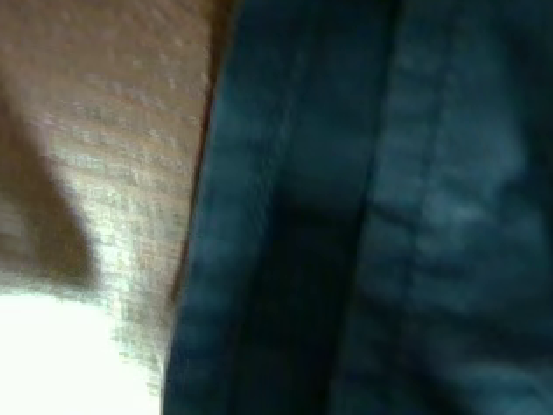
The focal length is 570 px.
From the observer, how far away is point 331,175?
0.12 metres

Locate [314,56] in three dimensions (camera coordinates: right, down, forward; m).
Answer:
(0.008, -0.029, 0.114)

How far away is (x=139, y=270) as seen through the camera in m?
0.12

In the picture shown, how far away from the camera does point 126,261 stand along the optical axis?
0.395ft

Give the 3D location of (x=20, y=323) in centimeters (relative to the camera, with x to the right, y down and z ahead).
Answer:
(-5.0, 2.3, 11.9)

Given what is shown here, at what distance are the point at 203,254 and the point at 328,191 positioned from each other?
1.16 inches

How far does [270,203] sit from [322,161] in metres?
0.01

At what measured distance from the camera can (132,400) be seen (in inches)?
5.22

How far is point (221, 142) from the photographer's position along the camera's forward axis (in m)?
0.12

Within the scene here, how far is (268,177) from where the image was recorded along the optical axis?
0.12m

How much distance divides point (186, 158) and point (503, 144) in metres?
0.07

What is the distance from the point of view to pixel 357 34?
11.4 centimetres

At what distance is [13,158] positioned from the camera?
0.353 feet

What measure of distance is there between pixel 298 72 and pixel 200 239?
1.55 inches

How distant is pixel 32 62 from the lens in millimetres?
103

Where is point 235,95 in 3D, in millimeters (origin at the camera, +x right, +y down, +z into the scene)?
(-7, -21, 114)
